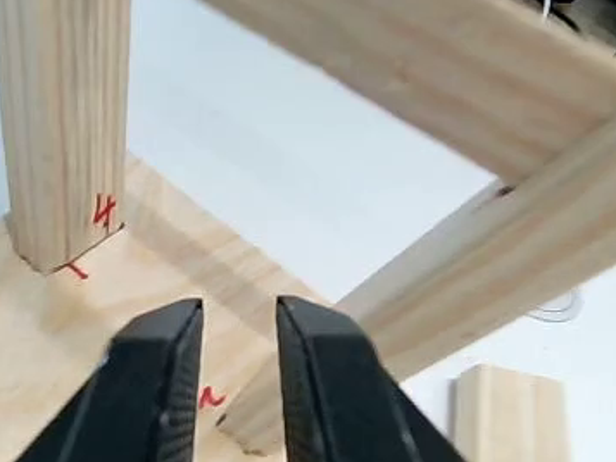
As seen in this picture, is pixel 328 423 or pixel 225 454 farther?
pixel 225 454

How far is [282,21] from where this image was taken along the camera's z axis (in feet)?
0.370

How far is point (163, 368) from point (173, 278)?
140 mm

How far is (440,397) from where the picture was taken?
22.6 cm

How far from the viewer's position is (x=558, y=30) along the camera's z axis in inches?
3.75

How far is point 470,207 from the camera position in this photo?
119 millimetres

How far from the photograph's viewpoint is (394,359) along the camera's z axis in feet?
0.414

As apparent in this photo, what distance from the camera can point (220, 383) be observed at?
18.1 cm

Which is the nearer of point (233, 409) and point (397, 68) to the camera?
point (397, 68)

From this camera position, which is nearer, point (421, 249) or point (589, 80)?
point (589, 80)

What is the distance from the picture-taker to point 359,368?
2.90 inches

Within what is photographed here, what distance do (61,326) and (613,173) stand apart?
0.533ft

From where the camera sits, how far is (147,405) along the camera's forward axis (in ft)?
0.201

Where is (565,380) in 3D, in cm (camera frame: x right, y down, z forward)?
(11.8, 7.0, 25.5)

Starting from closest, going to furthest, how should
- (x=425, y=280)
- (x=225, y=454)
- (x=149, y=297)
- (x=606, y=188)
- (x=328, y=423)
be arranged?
1. (x=328, y=423)
2. (x=606, y=188)
3. (x=425, y=280)
4. (x=225, y=454)
5. (x=149, y=297)

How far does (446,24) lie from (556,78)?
20 millimetres

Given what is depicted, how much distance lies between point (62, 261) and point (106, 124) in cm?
5.5

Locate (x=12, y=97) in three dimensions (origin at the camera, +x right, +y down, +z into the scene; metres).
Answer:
(-0.084, -0.038, 0.144)

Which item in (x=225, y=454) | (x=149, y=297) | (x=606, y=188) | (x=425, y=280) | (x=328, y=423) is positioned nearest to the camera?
(x=328, y=423)

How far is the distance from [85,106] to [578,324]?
0.255 metres

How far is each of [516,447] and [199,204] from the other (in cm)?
16.5

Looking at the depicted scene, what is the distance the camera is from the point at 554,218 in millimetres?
95

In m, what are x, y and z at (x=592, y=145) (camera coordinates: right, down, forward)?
(0.045, -0.013, 0.093)
